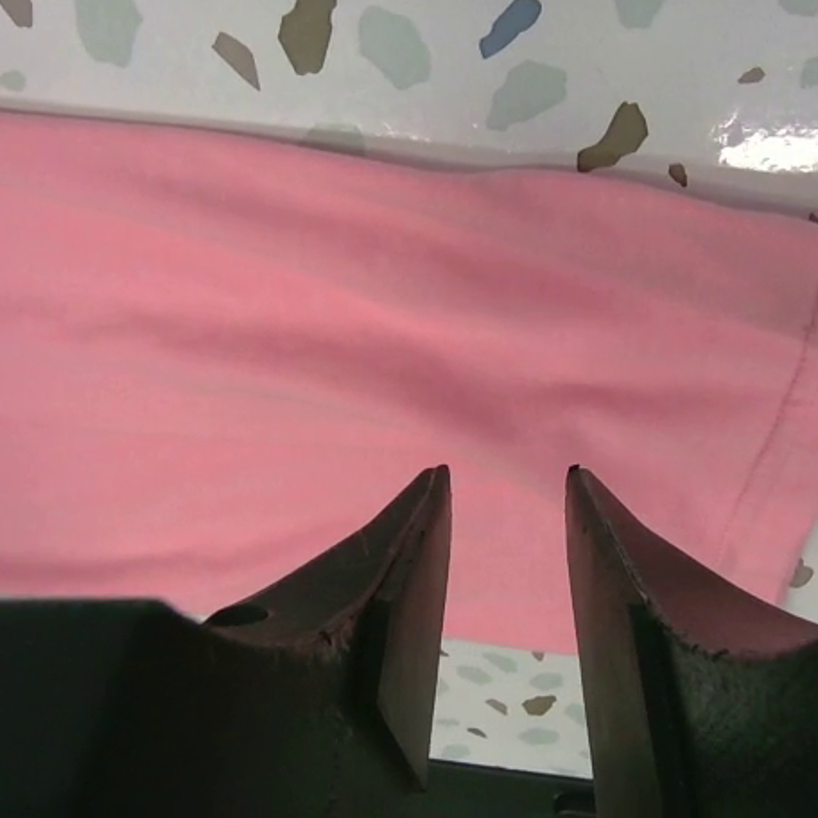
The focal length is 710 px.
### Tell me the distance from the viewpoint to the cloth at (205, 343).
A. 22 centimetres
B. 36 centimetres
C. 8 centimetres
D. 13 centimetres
A

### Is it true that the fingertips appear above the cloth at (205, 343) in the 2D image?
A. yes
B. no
B

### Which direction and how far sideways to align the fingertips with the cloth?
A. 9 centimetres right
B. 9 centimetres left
B

